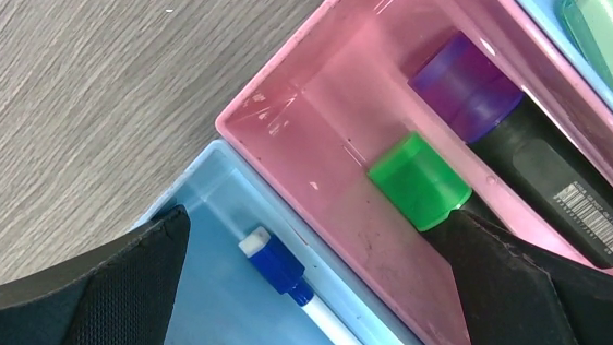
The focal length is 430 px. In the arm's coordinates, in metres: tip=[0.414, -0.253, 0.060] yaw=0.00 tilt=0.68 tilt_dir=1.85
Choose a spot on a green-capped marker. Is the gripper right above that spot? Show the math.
Green-capped marker: at (421, 181)
Where the gripper would land: (342, 185)
Error right in the image: about 0.033 m
Error up in the image: about 0.007 m
Image right, in the arm's axes = (cos(yaw), sin(yaw)) = (cos(0.00), sin(0.00)) = (1.000, 0.000)
Image up, in the arm's axes = (-sin(yaw), cos(yaw)) = (0.000, 1.000)
Move = error right * image right + error up * image up = 0.033 * (1.000, 0.000) + 0.007 * (0.000, 1.000) = (0.033, 0.007) m
Target = tip + move = (0.414, -0.253) + (0.033, 0.007) = (0.447, -0.246) m
Length of the move = sqrt(0.033^2 + 0.007^2) = 0.034 m
Lined up (within 0.02 m)? 0.034 >= 0.02, so no
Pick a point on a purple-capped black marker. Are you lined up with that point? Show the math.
Purple-capped black marker: at (527, 145)
Where the gripper would land: (342, 185)
Error right in the image: about 0.070 m
Error up in the image: about 0.023 m
Image right, in the arm's axes = (cos(yaw), sin(yaw)) = (cos(0.00), sin(0.00)) = (1.000, 0.000)
Image up, in the arm's axes = (-sin(yaw), cos(yaw)) = (0.000, 1.000)
Move = error right * image right + error up * image up = 0.070 * (1.000, 0.000) + 0.023 * (0.000, 1.000) = (0.070, 0.023) m
Target = tip + move = (0.414, -0.253) + (0.070, 0.023) = (0.484, -0.230) m
Length of the move = sqrt(0.070^2 + 0.023^2) = 0.074 m
Lined up (within 0.02 m)? 0.074 >= 0.02, so no
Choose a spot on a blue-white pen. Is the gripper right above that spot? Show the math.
Blue-white pen: at (321, 319)
Where the gripper would land: (342, 185)
Error right in the image: about -0.010 m
Error up in the image: about -0.066 m
Image right, in the arm's axes = (cos(yaw), sin(yaw)) = (cos(0.00), sin(0.00)) = (1.000, 0.000)
Image up, in the arm's axes = (-sin(yaw), cos(yaw)) = (0.000, 1.000)
Move = error right * image right + error up * image up = -0.010 * (1.000, 0.000) + (-0.066) * (0.000, 1.000) = (-0.010, -0.066) m
Target = tip + move = (0.414, -0.253) + (-0.010, -0.066) = (0.404, -0.319) m
Length of the move = sqrt((-0.010)^2 + (-0.066)^2) = 0.067 m
Lined up (within 0.02 m)? 0.067 >= 0.02, so no
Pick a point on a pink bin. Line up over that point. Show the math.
Pink bin: at (309, 91)
Where the gripper would land: (342, 185)
Error right in the image: about -0.014 m
Error up in the image: about 0.040 m
Image right, in the arm's axes = (cos(yaw), sin(yaw)) = (cos(0.00), sin(0.00)) = (1.000, 0.000)
Image up, in the arm's axes = (-sin(yaw), cos(yaw)) = (0.000, 1.000)
Move = error right * image right + error up * image up = -0.014 * (1.000, 0.000) + 0.040 * (0.000, 1.000) = (-0.014, 0.040) m
Target = tip + move = (0.414, -0.253) + (-0.014, 0.040) = (0.400, -0.213) m
Length of the move = sqrt((-0.014)^2 + 0.040^2) = 0.042 m
Lined up to begin with (within 0.02 m)? 0.042 >= 0.02, so no
